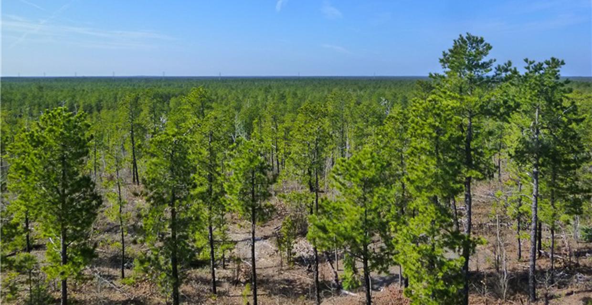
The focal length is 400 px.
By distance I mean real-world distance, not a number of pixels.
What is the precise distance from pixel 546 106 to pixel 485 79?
3622mm

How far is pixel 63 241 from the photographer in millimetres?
16766

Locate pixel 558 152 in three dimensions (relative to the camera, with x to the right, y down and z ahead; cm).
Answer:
(1230, -1, 1883)

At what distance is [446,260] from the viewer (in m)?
15.1

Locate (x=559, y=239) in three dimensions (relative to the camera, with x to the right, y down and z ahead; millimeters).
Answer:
(19287, 6406, 29375)

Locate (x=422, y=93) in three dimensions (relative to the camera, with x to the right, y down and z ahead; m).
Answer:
(10.25, -4.77, 32.50)

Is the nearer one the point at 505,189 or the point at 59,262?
the point at 59,262

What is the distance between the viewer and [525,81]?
18922 millimetres

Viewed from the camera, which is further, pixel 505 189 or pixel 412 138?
pixel 505 189

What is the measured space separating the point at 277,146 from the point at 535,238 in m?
27.9

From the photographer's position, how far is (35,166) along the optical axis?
15.7 metres

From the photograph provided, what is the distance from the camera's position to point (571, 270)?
23.7 meters

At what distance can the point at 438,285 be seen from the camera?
14508 mm

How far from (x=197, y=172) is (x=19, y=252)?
45.0ft

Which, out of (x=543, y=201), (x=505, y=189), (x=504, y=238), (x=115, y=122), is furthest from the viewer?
(x=115, y=122)

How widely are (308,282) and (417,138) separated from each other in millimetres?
12763

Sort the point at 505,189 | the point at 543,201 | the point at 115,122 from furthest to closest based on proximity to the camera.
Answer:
the point at 115,122 → the point at 505,189 → the point at 543,201

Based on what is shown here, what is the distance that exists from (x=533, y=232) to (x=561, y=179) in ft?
12.9

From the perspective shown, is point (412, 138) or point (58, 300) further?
point (58, 300)

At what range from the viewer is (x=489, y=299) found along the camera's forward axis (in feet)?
68.4

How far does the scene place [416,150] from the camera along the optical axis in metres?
16.7

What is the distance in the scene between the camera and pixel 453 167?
15.7 meters

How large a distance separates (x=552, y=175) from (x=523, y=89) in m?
5.79
